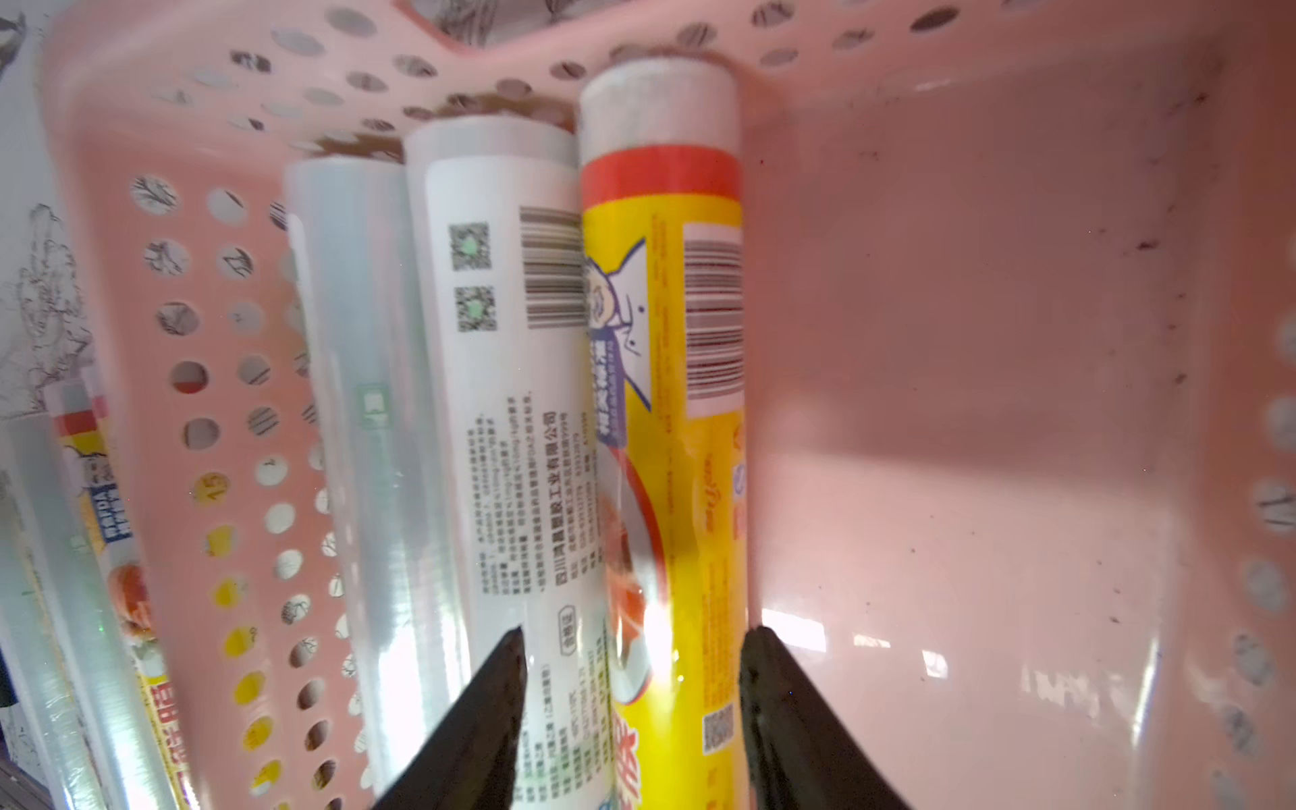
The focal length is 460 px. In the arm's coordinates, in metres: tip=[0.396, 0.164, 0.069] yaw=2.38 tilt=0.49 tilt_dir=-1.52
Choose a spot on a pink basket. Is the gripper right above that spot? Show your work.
Pink basket: at (1023, 175)
Going straight down, the gripper lands at: (663, 613)
Offset right in the image ≈ 0.074 m
Offset up in the image ≈ 0.097 m
Image right, in the arm's axes = (cos(yaw), sin(yaw)) = (cos(2.38), sin(2.38)) = (-0.724, 0.690)
Image up, in the arm's axes = (-sin(yaw), cos(yaw)) = (-0.690, -0.724)
Move = offset right × image right + offset up × image up = 0.074 × (-0.724, 0.690) + 0.097 × (-0.690, -0.724) = (-0.121, -0.019) m
Goal = tip + move = (0.396, 0.164) + (-0.121, -0.019) = (0.275, 0.145) m
Distance to move = √((-0.121)² + (-0.019)²) = 0.122 m
Lined up (within 0.02 m)? 0.122 ≥ 0.02, so no
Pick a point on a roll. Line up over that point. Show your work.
Roll: at (659, 108)
Going straight down, the gripper lands at: (663, 613)
Offset right in the image ≈ -0.002 m
Offset up in the image ≈ 0.106 m
Image right, in the arm's axes = (cos(yaw), sin(yaw)) = (cos(2.38), sin(2.38)) = (-0.724, 0.690)
Image up, in the arm's axes = (-sin(yaw), cos(yaw)) = (-0.690, -0.724)
Move = offset right × image right + offset up × image up = -0.002 × (-0.724, 0.690) + 0.106 × (-0.690, -0.724) = (-0.072, -0.078) m
Goal = tip + move = (0.396, 0.164) + (-0.072, -0.078) = (0.324, 0.086) m
Distance to move = √((-0.072)² + (-0.078)²) = 0.106 m
Lined up already (within 0.02 m)? 0.106 ≥ 0.02, so no
